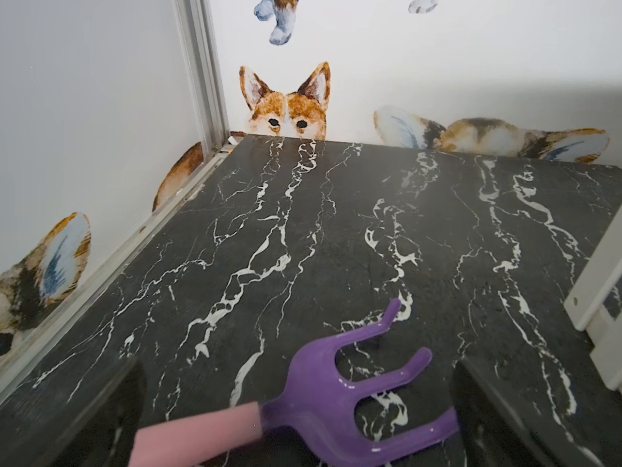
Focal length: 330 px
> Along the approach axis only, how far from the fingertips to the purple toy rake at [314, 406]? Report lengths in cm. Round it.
5 cm from the fingertips.
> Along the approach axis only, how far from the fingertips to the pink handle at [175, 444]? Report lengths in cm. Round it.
3 cm from the fingertips.
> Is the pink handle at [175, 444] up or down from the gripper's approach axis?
It's down.
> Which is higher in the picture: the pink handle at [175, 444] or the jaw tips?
The jaw tips are higher in the picture.
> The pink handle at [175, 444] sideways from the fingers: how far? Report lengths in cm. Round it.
6 cm left, roughly.
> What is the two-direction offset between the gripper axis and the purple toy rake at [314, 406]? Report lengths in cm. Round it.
You'd move 1 cm right and 10 cm down.
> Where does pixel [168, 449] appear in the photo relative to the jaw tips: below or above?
Pixel [168, 449] appears below the jaw tips in the photo.
